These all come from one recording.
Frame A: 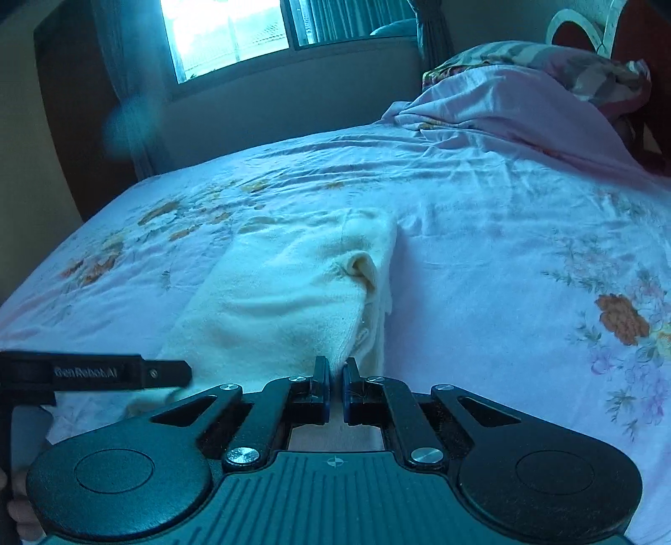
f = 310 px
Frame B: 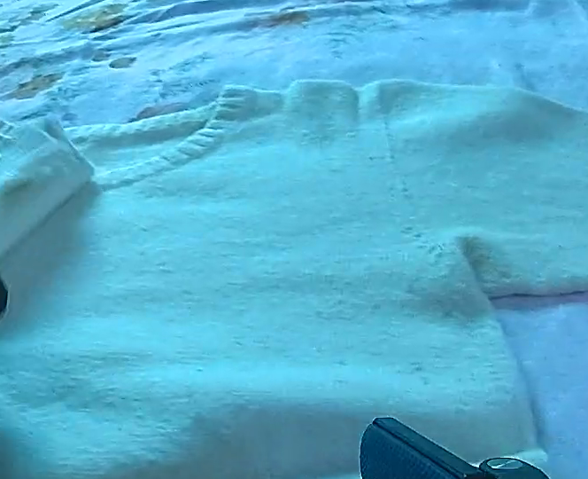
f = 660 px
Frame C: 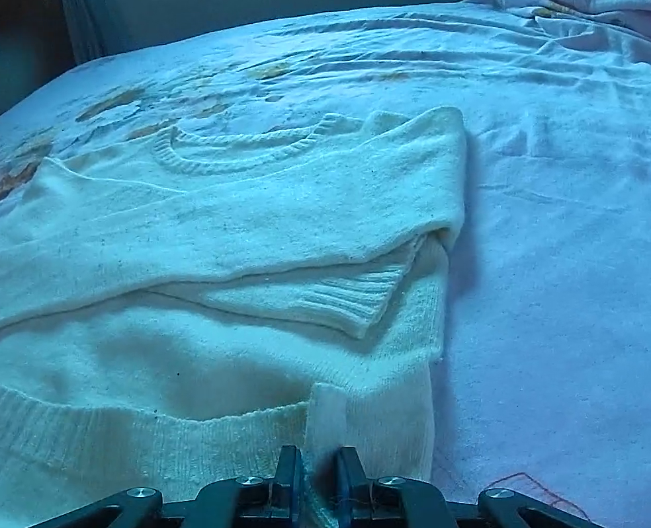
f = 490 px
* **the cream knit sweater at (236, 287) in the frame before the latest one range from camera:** 25.5 cm.
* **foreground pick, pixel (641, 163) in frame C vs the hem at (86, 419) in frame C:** The hem at (86, 419) in frame C.
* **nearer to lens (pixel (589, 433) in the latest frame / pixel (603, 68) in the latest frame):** Pixel (589, 433) in the latest frame.
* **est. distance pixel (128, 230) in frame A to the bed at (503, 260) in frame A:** 75.5 cm.
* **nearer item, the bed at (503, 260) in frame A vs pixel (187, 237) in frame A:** The bed at (503, 260) in frame A.
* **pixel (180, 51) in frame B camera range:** 48.5 cm.
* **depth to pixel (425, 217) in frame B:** 28.2 cm.
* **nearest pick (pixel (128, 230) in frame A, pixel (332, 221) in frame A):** Pixel (332, 221) in frame A.
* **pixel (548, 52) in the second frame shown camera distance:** 41.2 cm.
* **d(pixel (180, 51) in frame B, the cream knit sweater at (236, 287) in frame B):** 28.8 cm.
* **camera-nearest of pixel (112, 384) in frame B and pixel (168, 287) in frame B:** Pixel (112, 384) in frame B.
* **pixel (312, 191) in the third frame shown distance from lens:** 31.4 cm.
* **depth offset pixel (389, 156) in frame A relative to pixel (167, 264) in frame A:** 20.6 cm.
